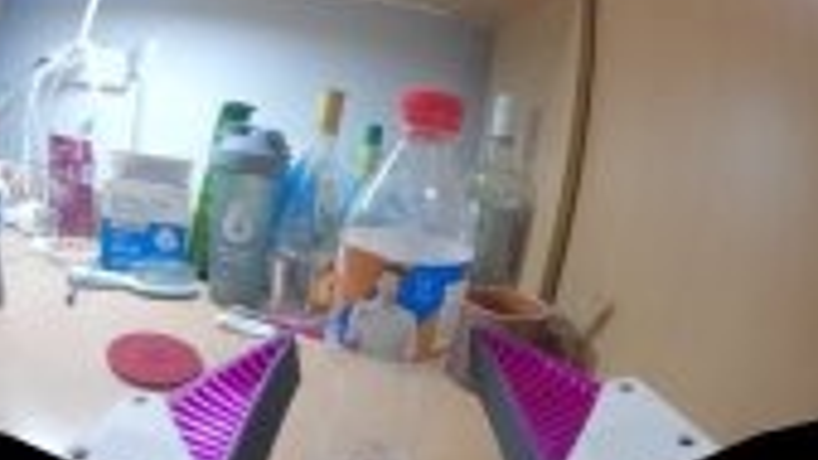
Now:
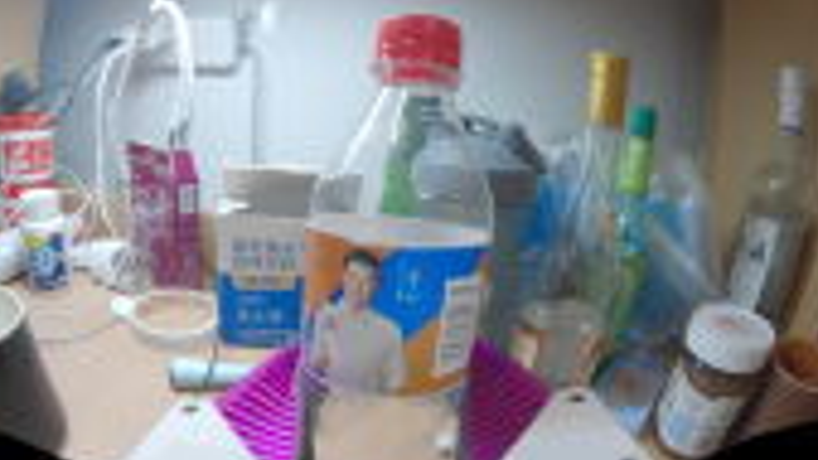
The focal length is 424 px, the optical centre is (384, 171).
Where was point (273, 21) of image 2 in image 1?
[154, 56]
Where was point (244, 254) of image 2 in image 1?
[119, 205]
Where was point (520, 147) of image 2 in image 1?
[273, 142]
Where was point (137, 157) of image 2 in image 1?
[55, 144]
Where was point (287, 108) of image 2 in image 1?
[159, 121]
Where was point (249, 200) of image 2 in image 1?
[125, 171]
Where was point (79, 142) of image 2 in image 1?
[13, 133]
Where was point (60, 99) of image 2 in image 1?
[3, 99]
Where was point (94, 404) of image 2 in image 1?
[21, 287]
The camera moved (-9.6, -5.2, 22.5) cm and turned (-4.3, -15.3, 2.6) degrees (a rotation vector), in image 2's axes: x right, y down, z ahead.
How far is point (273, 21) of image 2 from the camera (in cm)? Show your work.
Match in image 1: (154, 56)
Lens distortion: too large to triangulate
Estimated depth ≈ 56.7 cm
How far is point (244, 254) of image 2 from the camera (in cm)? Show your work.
Match in image 1: (119, 205)
Lens distortion: too large to triangulate
Estimated depth ≈ 33.6 cm
